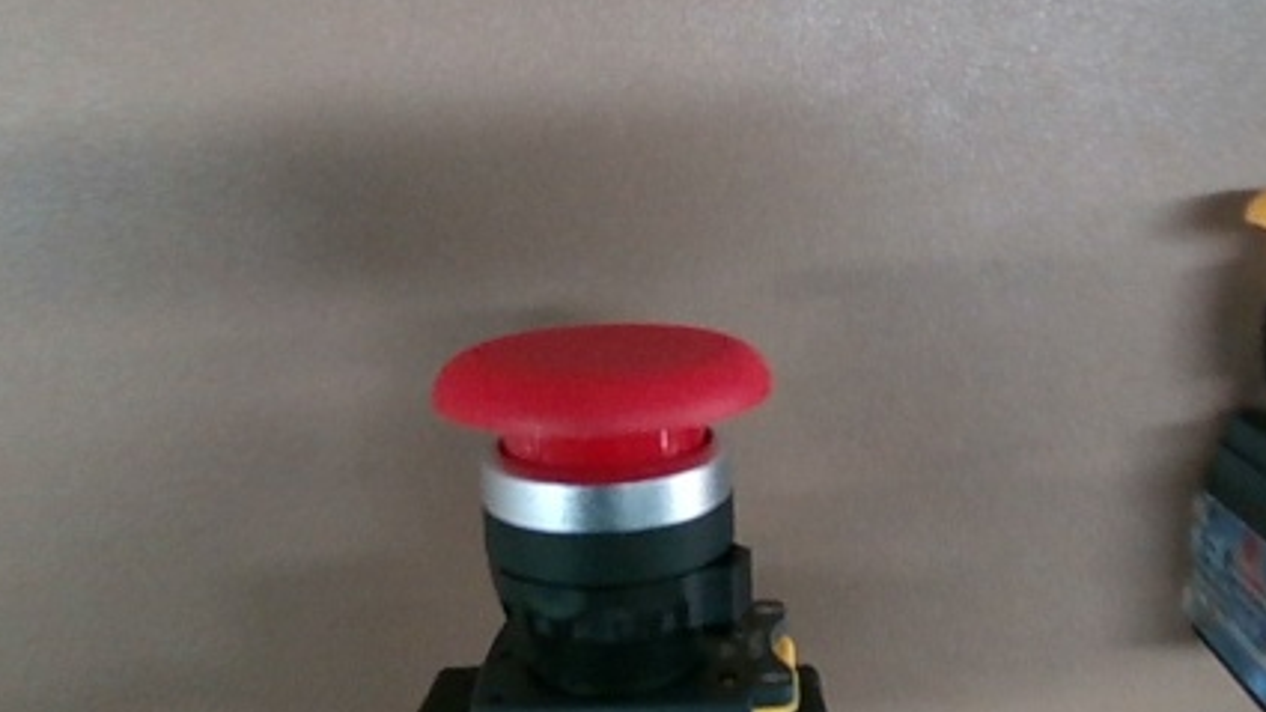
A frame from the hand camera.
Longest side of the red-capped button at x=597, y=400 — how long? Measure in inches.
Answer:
1.5in
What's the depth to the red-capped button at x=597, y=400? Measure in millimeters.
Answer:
128mm
